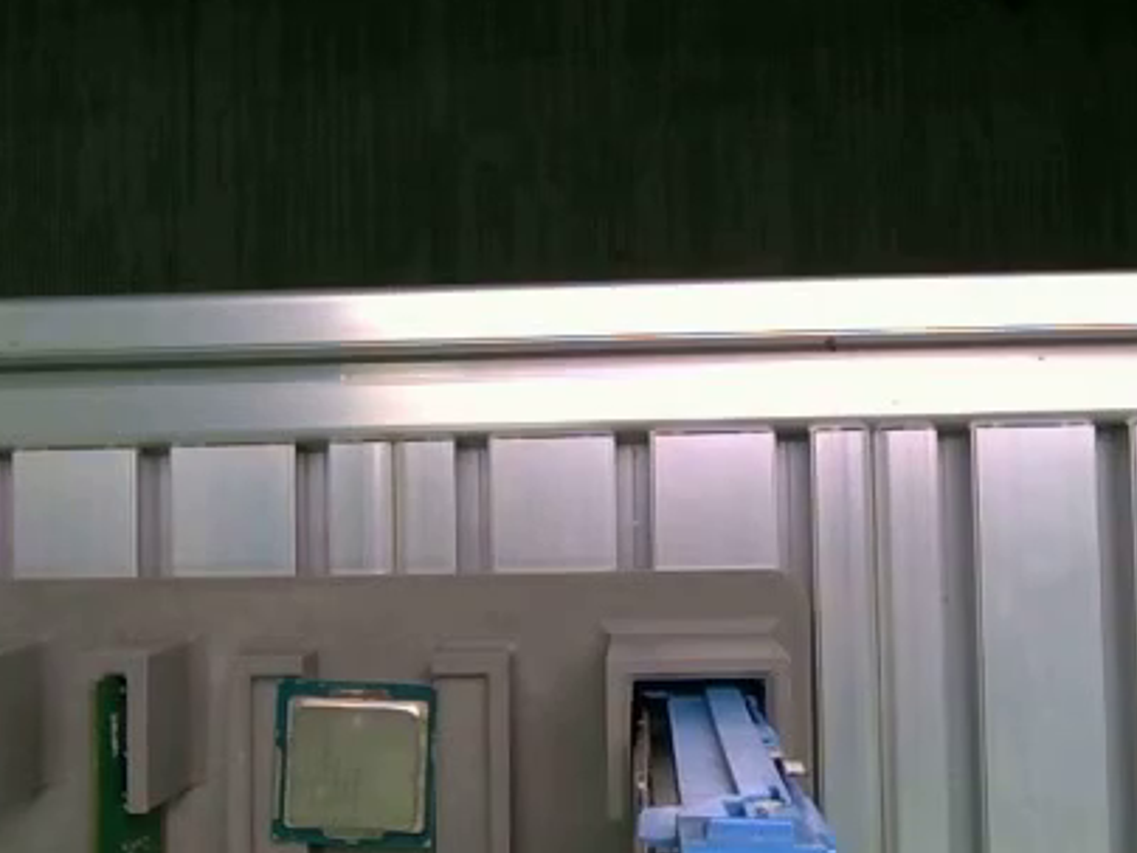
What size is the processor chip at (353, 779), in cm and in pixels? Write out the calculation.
True size ≈ 3.6 cm
Endpoints: (352, 846), (356, 686)
Apparent size = √((356 - 352)² + (846 - 686)²) = 160 px
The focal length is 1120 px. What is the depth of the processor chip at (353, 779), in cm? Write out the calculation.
Depth = focal length × true size / apparent size = 1120 × 3.6 / 160 = 25.2 cm
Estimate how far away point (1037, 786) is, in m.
0.271
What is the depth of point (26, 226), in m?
1.095
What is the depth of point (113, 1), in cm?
110.0
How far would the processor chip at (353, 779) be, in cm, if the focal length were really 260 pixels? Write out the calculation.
Depth = focal length × true size / apparent size = 260 × 3.6 / 160 = 5.8 cm
